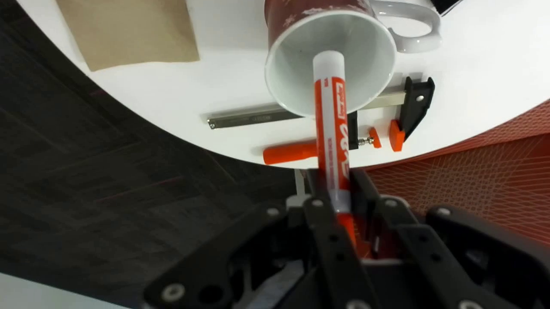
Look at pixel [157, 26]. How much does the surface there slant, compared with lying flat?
About 2 degrees.

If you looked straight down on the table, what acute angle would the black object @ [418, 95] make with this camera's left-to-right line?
About 82 degrees.

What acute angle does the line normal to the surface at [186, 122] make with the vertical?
About 0 degrees.

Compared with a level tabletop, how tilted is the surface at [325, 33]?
About 12 degrees.

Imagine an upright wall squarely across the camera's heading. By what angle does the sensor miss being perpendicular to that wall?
About 52 degrees.

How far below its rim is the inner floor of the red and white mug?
About 3.4 in.

